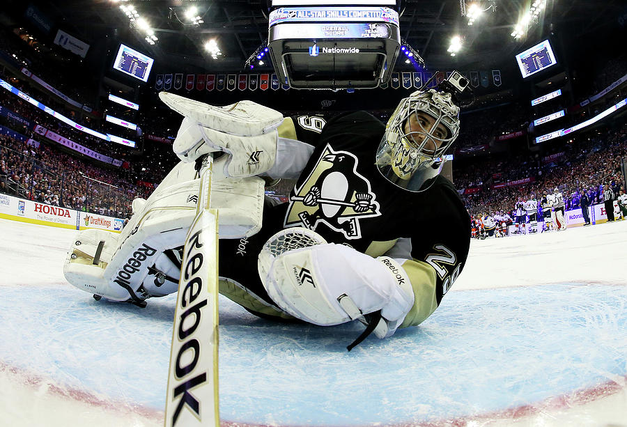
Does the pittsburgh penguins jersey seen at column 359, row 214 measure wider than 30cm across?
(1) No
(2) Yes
(2)
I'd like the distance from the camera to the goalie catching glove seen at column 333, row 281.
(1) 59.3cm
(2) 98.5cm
(2)
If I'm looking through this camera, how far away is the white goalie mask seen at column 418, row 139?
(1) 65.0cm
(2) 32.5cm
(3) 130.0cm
(3)
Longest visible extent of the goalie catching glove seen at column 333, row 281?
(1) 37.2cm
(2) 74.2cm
(1)
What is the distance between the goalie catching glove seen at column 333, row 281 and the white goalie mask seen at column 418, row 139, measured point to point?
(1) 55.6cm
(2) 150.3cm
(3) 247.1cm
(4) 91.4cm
(1)
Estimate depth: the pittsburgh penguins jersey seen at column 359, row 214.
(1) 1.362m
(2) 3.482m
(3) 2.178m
(1)
